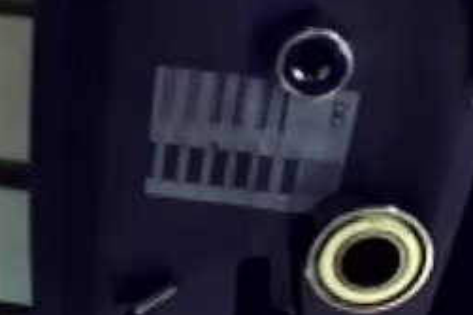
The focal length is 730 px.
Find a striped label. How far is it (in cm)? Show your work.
Location: (249, 144)
Endpoints: (151, 130), (346, 153)
Size in pixels = √((346 - 151)² + (153 - 130)²) = 196 px
Actual size ≈ 5.0 cm
Distance = focal length × actual size / size in pixels = 730 × 5.0 / 196 = 18.6 cm
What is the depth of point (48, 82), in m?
0.147
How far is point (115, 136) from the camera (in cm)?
18.0
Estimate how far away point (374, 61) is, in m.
0.173
